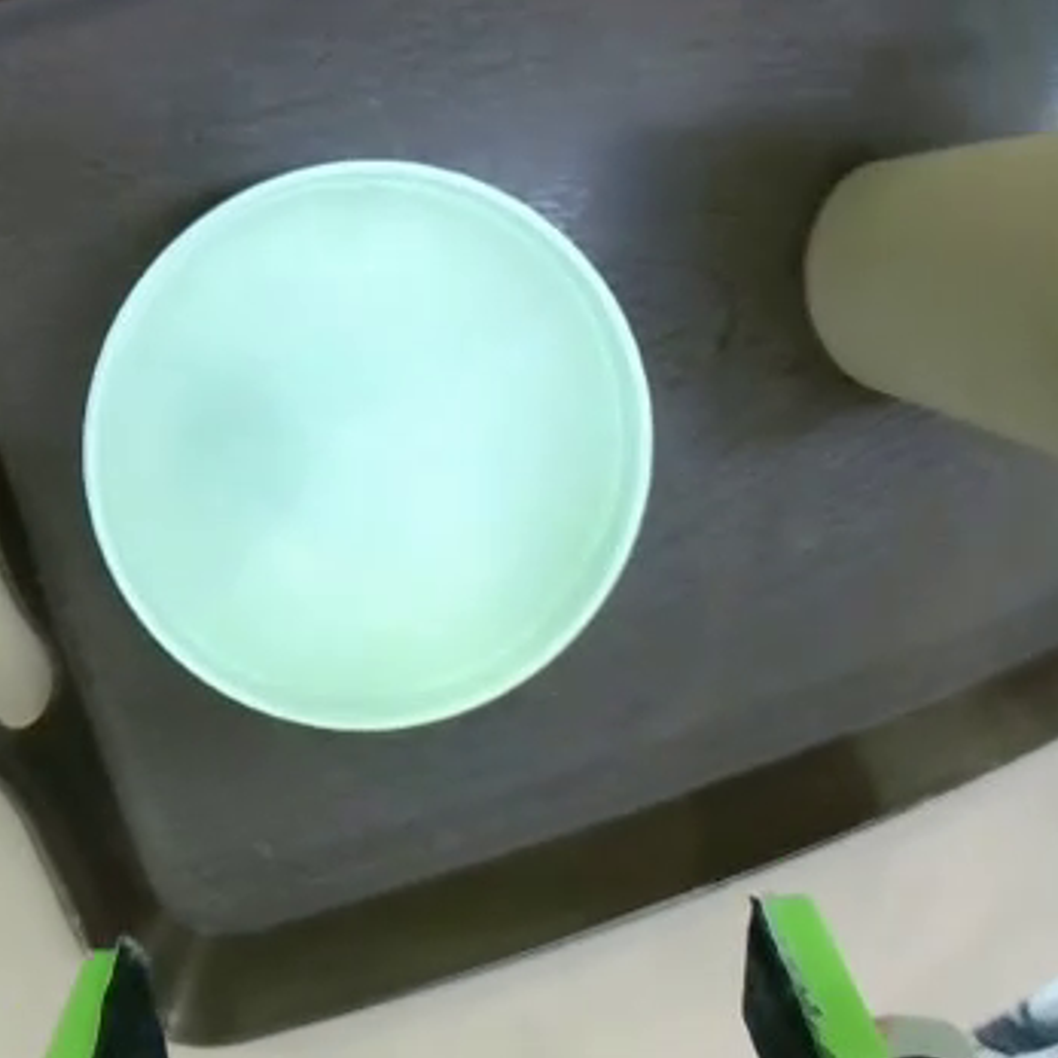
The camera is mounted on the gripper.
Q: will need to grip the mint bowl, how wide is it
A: 5.1 in
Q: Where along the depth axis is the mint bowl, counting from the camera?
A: 10.0 in
